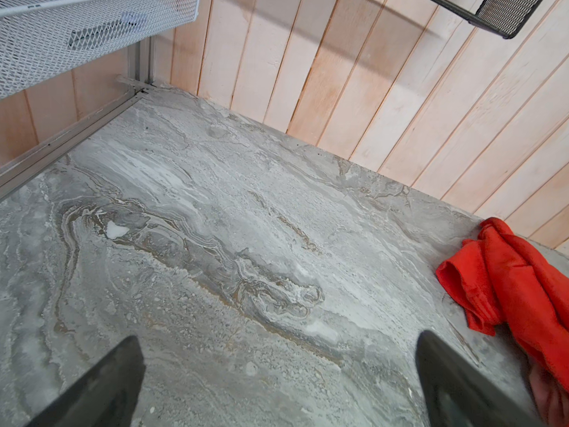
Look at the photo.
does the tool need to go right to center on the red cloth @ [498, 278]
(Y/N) Y
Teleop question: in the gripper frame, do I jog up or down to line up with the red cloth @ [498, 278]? down
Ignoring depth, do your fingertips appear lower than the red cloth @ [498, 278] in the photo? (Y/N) Y
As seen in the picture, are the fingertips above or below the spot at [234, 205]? below
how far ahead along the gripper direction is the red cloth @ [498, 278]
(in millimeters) 207
